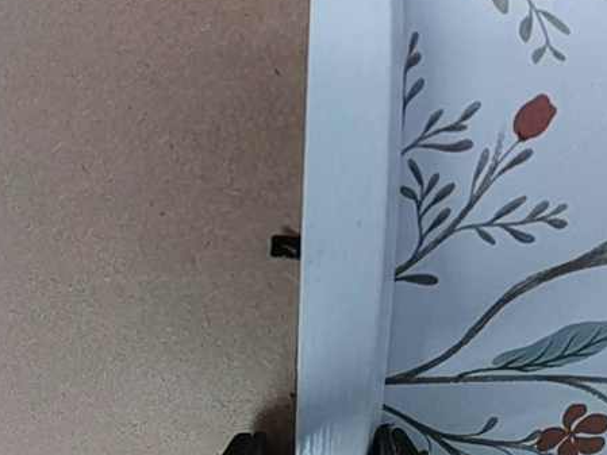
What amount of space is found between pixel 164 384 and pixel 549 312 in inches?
3.44

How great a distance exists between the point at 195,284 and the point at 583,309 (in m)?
0.08

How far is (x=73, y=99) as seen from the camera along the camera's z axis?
0.10 meters

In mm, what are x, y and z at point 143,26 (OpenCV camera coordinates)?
(-37, -46, 95)

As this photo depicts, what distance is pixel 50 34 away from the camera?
0.345ft

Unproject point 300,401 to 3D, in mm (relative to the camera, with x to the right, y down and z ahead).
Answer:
(-1, 35, 88)

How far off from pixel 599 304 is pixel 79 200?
12.0 cm

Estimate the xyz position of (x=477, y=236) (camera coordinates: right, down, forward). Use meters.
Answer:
(0.034, 0.002, 0.086)

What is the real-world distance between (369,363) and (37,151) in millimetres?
100

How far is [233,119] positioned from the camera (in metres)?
0.09

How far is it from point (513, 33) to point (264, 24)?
49mm

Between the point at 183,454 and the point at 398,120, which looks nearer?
the point at 398,120

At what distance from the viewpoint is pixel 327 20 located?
7.9cm

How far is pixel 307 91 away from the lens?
82mm

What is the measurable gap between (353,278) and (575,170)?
48mm

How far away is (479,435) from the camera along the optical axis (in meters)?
0.09

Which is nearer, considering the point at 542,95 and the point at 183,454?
the point at 542,95

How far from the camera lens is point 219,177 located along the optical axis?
9.2 centimetres

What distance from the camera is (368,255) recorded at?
80 millimetres

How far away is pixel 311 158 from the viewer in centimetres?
8.3

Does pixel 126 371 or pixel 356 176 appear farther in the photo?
pixel 126 371
